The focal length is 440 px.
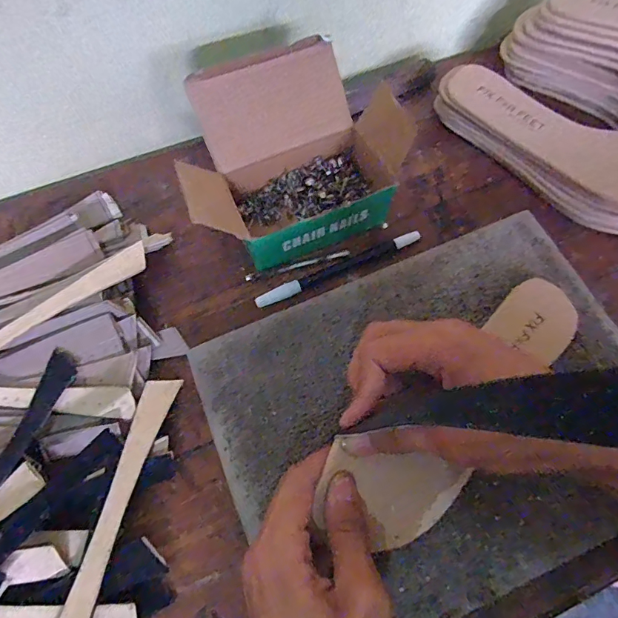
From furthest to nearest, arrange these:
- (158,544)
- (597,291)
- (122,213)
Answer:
(122,213)
(597,291)
(158,544)

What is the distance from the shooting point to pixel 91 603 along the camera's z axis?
24.5 centimetres

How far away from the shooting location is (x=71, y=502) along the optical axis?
26.6 cm

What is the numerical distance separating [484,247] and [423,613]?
0.255 meters

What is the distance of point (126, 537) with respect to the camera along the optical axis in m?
0.264

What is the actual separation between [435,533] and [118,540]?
7.51 inches

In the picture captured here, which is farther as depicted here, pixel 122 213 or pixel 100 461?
pixel 122 213

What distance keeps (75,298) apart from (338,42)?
322 millimetres

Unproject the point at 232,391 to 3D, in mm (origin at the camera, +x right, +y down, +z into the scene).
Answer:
(-53, 57, 301)

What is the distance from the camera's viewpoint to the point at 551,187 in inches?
14.48

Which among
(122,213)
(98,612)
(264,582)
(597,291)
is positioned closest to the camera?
(264,582)

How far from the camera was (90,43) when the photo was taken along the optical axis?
326 millimetres

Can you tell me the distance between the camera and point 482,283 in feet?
1.092

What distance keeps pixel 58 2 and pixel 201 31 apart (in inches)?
3.89

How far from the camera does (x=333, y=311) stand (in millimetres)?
324

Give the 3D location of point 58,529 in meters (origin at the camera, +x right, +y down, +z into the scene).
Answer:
(-0.150, 0.132, 0.261)

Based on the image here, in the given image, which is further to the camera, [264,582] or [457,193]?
[457,193]

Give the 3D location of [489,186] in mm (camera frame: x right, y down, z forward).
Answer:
(164, -112, 397)

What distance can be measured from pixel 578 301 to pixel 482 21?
325 mm

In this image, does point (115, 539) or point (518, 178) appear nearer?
point (115, 539)

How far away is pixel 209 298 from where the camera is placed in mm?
349

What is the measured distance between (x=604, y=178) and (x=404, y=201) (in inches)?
6.18

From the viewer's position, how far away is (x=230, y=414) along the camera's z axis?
0.964ft
